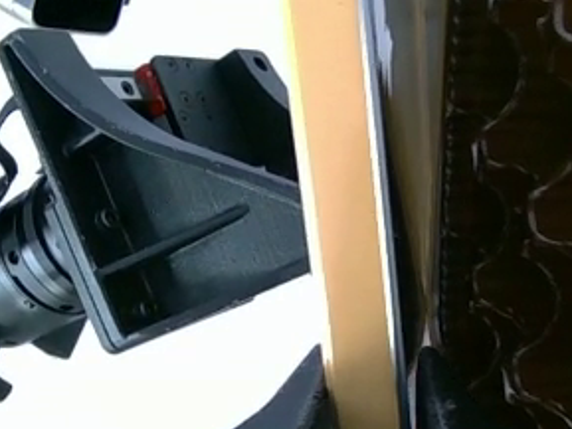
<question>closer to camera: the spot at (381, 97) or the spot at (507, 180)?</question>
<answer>It looks like the spot at (381, 97) is nearer.</answer>
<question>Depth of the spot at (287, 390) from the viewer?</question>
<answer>0.119 metres or so.</answer>
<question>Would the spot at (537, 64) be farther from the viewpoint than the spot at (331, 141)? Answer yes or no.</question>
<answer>yes</answer>
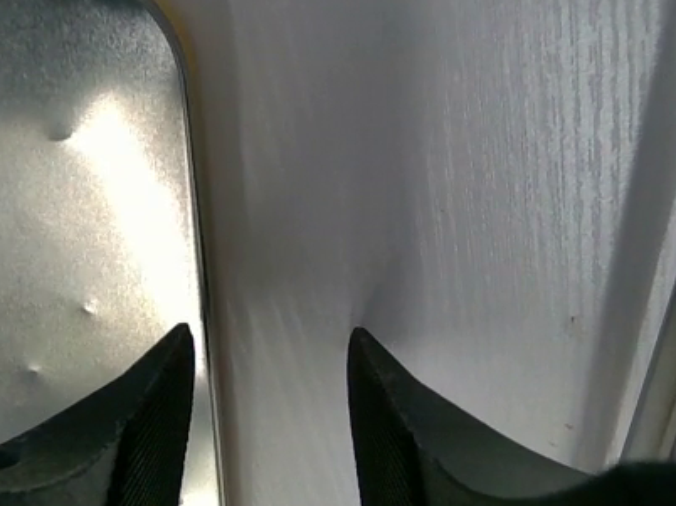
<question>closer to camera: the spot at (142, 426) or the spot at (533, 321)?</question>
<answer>It looks like the spot at (142, 426) is nearer.</answer>
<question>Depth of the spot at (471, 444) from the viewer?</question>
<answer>0.086 metres or so.</answer>
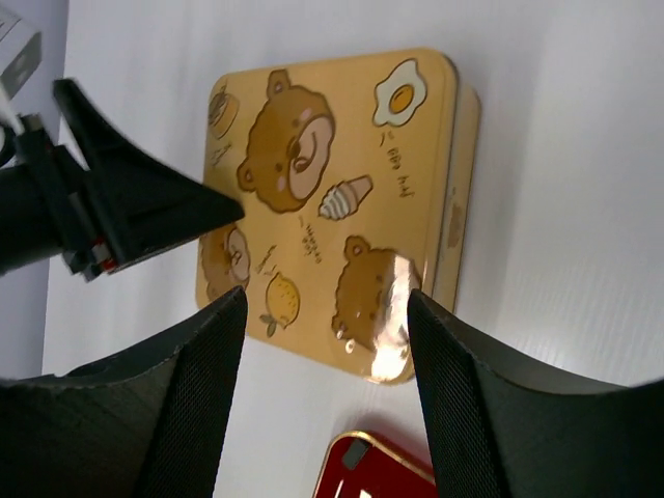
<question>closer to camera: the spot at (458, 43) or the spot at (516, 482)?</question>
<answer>It looks like the spot at (516, 482) is nearer.</answer>
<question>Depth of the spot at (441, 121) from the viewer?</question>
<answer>0.199 metres or so.</answer>
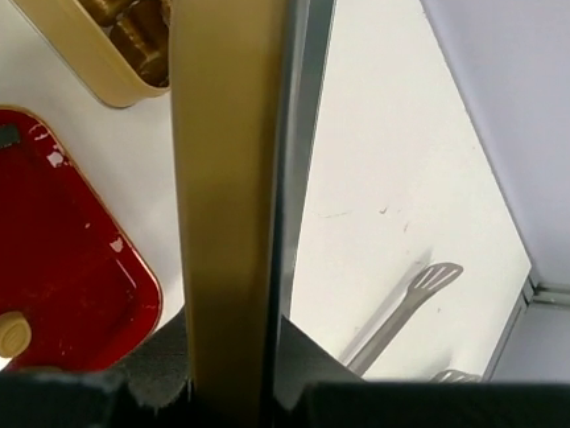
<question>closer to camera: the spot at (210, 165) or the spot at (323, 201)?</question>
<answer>It looks like the spot at (210, 165) is nearer.</answer>
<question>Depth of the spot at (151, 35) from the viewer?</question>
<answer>0.328 metres or so.</answer>
